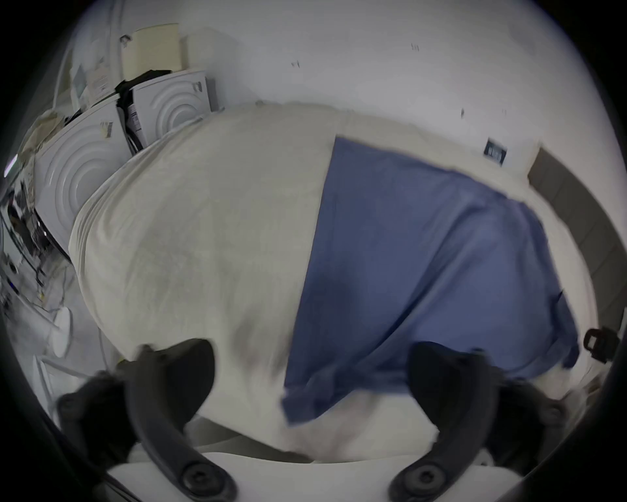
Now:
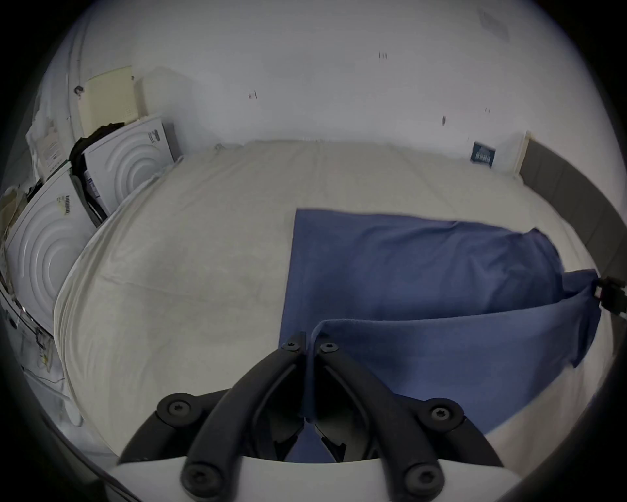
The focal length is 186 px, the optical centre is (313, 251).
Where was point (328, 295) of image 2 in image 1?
[358, 171]
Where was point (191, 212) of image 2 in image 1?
[248, 132]
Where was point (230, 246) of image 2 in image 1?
[287, 147]
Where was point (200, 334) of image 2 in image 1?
[263, 180]
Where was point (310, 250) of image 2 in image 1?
[346, 153]
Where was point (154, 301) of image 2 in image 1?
[218, 170]
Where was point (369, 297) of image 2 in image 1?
[385, 177]
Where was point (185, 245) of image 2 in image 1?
[247, 146]
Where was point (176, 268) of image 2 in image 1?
[239, 155]
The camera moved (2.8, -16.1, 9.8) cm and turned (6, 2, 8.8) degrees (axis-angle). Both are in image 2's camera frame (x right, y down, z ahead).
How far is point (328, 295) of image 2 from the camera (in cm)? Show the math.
In image 1: (358, 171)
Lens distortion: too large to triangulate
Depth by eye ~ 20.3 cm
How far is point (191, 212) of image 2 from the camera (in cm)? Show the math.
In image 1: (248, 132)
Lens distortion: too large to triangulate
Depth by eye ~ 34.3 cm
